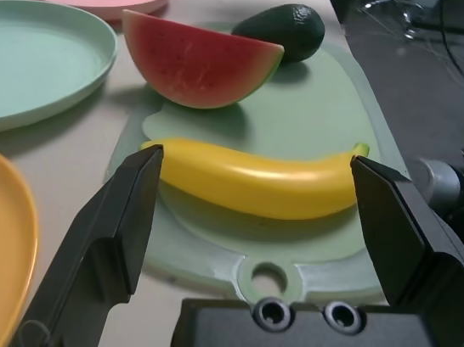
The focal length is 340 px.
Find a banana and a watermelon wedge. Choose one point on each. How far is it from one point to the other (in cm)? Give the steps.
Banana: at (241, 181), depth ≈ 18.9 cm
Watermelon wedge: at (198, 67), depth ≈ 25.3 cm
Difference across the image ≈ 8.5 cm
Depth difference = 25.3 - 18.9 = 6.4 cm
Distance = √(difference across the image² + depth difference²) = √(8.5² + 6.4²) = 10.6 cm
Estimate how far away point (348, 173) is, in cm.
20.7
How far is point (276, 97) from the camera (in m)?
0.310
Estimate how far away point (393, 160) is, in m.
0.258
